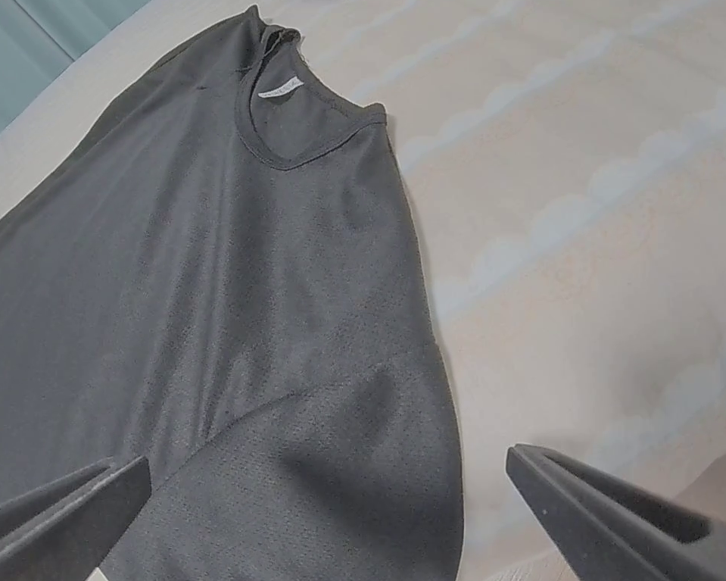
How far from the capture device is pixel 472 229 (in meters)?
0.155

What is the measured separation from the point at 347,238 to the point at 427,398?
7.7 cm

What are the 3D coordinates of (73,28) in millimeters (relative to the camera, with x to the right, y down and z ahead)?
(-1130, -1034, 1097)

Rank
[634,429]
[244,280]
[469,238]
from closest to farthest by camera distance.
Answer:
[634,429]
[469,238]
[244,280]

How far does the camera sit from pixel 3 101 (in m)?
1.175

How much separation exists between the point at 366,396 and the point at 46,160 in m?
0.663

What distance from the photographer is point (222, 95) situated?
0.283 m

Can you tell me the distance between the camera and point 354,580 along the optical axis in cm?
11.1

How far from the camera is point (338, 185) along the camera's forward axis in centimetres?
18.8

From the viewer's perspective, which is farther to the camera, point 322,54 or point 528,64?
point 322,54

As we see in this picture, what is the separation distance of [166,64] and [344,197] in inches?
12.60

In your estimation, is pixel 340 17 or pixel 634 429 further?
pixel 340 17

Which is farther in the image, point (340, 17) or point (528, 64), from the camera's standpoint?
point (340, 17)

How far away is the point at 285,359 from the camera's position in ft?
0.496

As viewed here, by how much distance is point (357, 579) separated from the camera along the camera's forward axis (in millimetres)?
111

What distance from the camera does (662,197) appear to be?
127 mm

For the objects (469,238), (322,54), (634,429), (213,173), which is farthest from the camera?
(322,54)

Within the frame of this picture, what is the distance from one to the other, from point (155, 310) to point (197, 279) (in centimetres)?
3.2

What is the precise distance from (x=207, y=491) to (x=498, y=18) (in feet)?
0.990

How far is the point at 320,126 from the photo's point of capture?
22.0 centimetres

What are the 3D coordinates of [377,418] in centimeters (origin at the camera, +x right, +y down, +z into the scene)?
(0.5, 4.2, 12.7)

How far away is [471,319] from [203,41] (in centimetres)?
38.1

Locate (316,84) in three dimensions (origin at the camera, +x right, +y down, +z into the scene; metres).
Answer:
(-0.030, -0.139, 0.244)
